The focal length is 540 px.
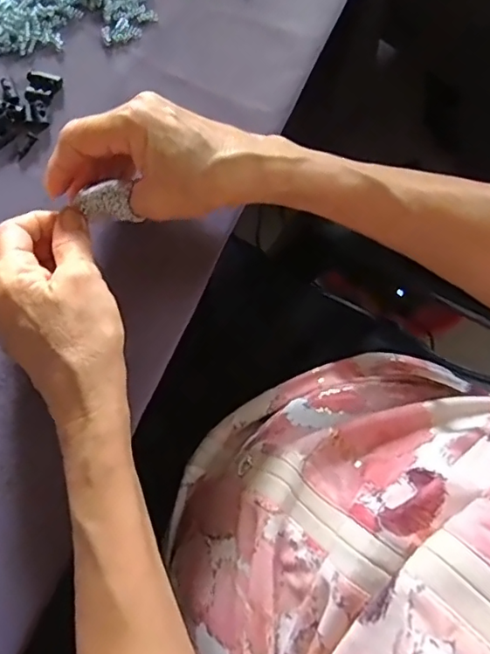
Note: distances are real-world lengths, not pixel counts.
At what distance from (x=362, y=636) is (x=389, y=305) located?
29.4cm

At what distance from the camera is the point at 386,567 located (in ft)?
0.890

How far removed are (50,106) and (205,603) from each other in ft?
1.057

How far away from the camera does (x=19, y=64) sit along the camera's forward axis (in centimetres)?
34.1

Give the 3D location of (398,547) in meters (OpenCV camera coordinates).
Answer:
(0.066, 0.091, 0.271)

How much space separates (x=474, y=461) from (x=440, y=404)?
0.171 feet

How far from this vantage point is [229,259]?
515 millimetres

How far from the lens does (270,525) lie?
0.311 m

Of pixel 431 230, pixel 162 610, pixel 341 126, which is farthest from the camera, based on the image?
pixel 341 126

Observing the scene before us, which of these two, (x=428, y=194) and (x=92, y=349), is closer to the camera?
(x=92, y=349)

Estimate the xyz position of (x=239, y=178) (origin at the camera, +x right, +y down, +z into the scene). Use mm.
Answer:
(-3, -82, 279)

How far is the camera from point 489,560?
229mm

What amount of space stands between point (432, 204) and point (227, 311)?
0.872 feet

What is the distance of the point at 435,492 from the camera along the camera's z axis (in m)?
0.277

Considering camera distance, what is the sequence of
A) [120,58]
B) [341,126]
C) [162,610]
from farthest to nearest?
[341,126] > [120,58] > [162,610]

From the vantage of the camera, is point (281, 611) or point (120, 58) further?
point (120, 58)

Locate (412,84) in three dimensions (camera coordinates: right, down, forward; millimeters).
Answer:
(239, -349, 727)

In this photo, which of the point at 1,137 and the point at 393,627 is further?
the point at 1,137

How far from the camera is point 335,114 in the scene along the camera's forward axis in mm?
830

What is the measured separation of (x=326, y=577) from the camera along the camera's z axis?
0.914 feet

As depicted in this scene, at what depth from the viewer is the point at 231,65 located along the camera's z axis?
1.180ft

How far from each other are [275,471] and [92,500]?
0.105m

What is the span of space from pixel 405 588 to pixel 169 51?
0.340m
